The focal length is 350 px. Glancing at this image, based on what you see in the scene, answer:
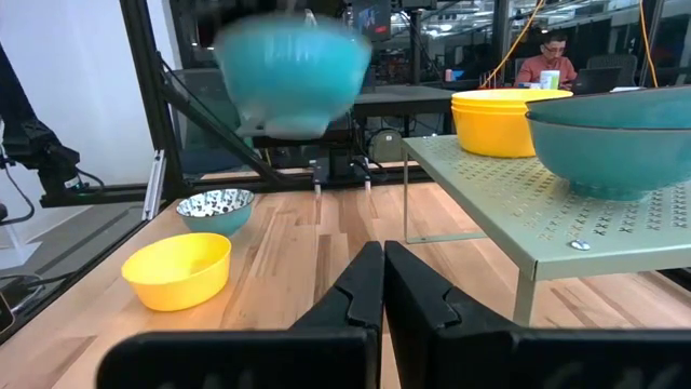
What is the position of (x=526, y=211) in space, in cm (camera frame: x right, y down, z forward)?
(11.6, 1.1, 23.2)

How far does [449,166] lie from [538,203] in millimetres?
105

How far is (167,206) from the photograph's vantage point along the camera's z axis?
710 mm

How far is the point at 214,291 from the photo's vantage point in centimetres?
40.6

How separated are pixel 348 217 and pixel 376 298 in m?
0.543

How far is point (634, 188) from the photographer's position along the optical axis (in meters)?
0.219

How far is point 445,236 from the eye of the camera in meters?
0.530

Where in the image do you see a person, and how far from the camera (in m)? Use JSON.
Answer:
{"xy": [551, 59], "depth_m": 2.948}

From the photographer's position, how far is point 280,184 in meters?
0.766

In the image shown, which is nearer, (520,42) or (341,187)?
(341,187)

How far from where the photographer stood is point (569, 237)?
0.633 feet

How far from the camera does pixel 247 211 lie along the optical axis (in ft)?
1.831

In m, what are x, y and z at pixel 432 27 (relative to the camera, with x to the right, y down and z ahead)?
(0.764, -1.580, 3.283)

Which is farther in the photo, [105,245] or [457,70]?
[457,70]

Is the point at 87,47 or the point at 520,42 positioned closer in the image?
the point at 87,47

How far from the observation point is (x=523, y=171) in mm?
314

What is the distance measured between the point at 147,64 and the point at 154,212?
0.918ft

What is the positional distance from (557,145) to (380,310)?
0.219 meters
